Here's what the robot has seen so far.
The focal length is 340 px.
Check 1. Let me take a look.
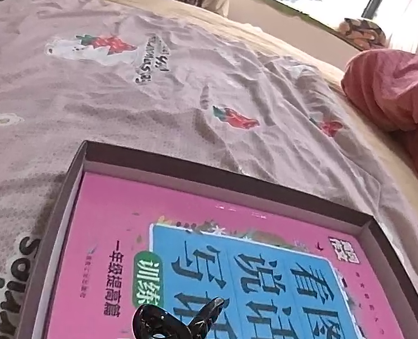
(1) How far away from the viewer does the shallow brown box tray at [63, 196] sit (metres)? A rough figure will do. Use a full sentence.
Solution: The shallow brown box tray at [63, 196] has a depth from the camera of 0.21 metres.
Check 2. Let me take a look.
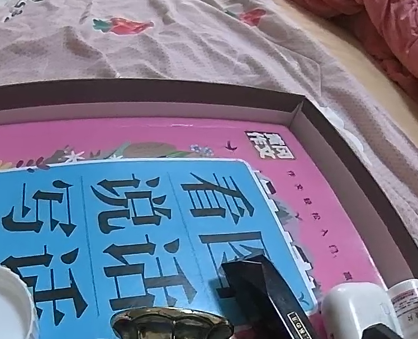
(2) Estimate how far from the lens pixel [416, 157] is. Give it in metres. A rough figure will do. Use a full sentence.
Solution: The distance from the camera to pixel [416, 157] is 0.38 metres.
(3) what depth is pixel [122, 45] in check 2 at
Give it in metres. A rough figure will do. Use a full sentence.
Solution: The picture puts pixel [122, 45] in check 2 at a depth of 0.34 metres.
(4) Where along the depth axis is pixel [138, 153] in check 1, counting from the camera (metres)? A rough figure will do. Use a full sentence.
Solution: From the look of it, pixel [138, 153] in check 1 is 0.28 metres from the camera.
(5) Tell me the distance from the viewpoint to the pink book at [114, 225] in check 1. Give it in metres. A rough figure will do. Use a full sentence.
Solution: Seen from the camera, the pink book at [114, 225] in check 1 lies at a depth of 0.23 metres.
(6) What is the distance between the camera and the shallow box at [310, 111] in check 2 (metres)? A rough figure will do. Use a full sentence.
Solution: The depth at the shallow box at [310, 111] in check 2 is 0.27 metres.
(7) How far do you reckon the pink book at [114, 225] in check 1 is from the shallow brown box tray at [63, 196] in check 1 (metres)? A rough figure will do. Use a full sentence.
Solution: A string stretched from the pink book at [114, 225] in check 1 to the shallow brown box tray at [63, 196] in check 1 would measure 0.04 metres.
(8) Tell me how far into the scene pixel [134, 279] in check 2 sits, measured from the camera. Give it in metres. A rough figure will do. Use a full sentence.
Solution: From where the picture was taken, pixel [134, 279] in check 2 is about 0.15 metres away.
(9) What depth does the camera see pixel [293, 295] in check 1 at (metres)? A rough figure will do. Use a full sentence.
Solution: The depth of pixel [293, 295] in check 1 is 0.24 metres.
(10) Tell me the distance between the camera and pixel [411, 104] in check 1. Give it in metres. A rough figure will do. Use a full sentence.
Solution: Pixel [411, 104] in check 1 appears at a camera distance of 0.79 metres.
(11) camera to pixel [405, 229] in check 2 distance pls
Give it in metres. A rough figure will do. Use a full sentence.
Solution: The distance between the camera and pixel [405, 229] in check 2 comes out to 0.19 metres.
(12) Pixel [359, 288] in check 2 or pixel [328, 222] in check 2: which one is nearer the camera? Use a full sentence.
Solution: Weighing pixel [359, 288] in check 2 against pixel [328, 222] in check 2 for camera distance, the nearer is pixel [359, 288] in check 2.
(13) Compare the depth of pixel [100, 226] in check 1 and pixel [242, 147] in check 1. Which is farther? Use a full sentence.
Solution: In terms of distance to the camera, between pixel [100, 226] in check 1 and pixel [242, 147] in check 1 the larger belongs to pixel [242, 147] in check 1.
